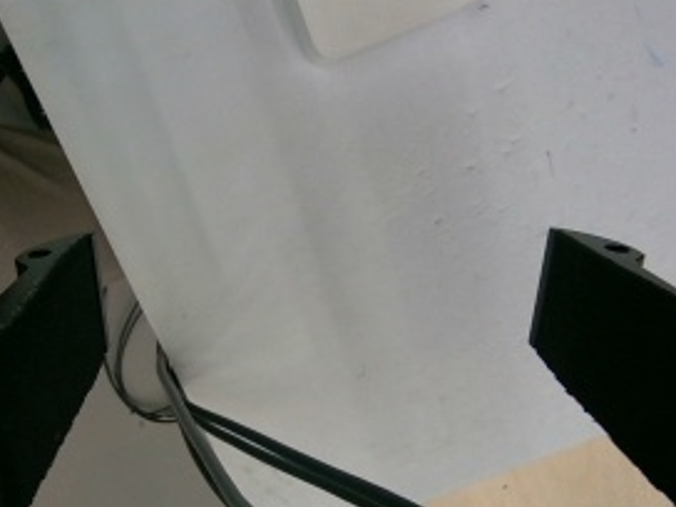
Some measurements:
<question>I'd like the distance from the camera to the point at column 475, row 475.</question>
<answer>around 0.350 m</answer>
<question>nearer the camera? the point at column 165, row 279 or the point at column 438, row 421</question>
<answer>the point at column 165, row 279</answer>
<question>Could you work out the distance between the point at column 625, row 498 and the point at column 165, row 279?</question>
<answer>around 0.340 m</answer>
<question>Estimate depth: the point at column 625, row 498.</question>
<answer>around 0.389 m</answer>
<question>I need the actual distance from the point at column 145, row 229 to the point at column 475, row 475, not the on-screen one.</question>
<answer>around 0.253 m</answer>
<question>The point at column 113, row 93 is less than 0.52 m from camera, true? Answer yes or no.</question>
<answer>yes</answer>
